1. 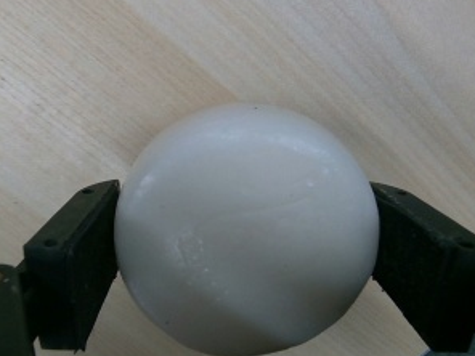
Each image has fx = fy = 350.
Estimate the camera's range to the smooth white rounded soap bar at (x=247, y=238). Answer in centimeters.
7.1
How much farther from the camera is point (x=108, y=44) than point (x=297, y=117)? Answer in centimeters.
3.9
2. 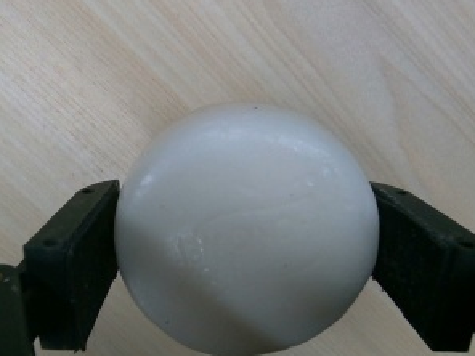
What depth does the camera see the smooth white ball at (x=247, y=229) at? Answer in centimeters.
7.1
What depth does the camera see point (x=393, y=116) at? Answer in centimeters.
15.3
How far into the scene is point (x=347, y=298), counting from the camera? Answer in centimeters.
7.8
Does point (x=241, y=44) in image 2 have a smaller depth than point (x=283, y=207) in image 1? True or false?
false
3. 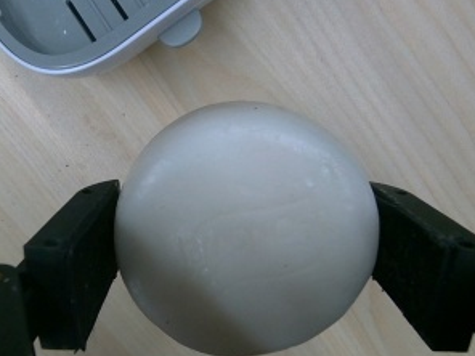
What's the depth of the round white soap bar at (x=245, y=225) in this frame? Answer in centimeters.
7.1
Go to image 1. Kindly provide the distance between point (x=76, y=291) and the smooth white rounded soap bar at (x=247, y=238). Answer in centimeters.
3.5
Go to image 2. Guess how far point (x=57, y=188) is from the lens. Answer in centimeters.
15.1
